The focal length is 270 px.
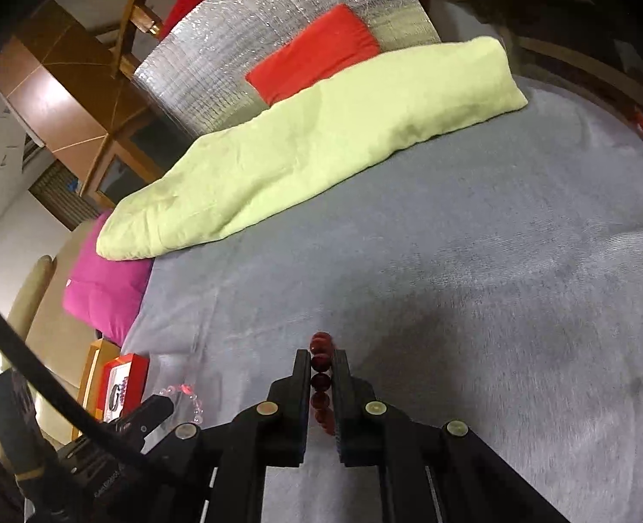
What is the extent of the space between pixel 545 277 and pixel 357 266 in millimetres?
155

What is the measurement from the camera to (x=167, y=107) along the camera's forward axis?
788mm

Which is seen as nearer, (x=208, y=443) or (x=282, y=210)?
(x=208, y=443)

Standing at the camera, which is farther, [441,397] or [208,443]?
[441,397]

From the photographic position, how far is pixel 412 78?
25.5 cm

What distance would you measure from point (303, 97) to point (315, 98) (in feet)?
0.084

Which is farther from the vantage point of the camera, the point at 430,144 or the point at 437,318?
the point at 430,144

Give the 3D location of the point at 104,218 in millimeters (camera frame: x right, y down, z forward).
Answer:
(-702, -164, 643)

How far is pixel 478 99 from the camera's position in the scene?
0.759 feet

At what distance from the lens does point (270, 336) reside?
0.775ft

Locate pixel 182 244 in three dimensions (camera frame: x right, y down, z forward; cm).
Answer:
(-26.2, -3.6, 45.4)

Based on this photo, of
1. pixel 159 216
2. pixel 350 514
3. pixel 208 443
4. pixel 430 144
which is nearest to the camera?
pixel 208 443

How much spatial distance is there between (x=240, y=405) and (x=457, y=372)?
0.181 meters

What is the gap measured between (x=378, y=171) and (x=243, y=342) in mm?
247

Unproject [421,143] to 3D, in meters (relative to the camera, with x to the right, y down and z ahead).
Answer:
(0.124, -0.150, 0.293)

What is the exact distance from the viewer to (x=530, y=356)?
113 millimetres

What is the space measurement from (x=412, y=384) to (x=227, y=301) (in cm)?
24.5

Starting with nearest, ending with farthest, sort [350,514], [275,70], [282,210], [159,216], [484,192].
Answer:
[350,514]
[484,192]
[282,210]
[159,216]
[275,70]

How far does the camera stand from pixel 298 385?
0.084m

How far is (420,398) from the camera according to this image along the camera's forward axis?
0.137 metres

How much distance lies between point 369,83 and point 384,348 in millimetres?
331

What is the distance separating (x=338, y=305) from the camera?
21.5 cm

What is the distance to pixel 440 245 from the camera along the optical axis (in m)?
0.196
